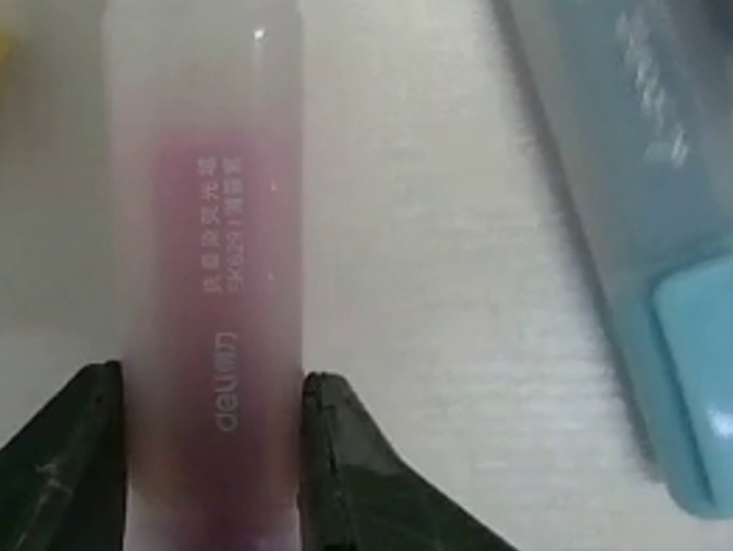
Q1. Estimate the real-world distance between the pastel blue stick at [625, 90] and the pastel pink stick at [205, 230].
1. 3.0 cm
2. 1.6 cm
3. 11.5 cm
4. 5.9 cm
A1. 4

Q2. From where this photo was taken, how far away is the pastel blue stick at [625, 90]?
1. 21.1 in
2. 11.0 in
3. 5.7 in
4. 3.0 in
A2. 3

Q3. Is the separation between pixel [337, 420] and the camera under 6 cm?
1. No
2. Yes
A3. 1

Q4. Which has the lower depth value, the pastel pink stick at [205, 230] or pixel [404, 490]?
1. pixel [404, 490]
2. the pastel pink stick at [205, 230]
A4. 1

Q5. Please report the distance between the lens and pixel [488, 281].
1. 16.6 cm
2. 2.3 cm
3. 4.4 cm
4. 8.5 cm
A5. 1

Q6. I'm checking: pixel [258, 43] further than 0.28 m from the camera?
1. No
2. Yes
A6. 1

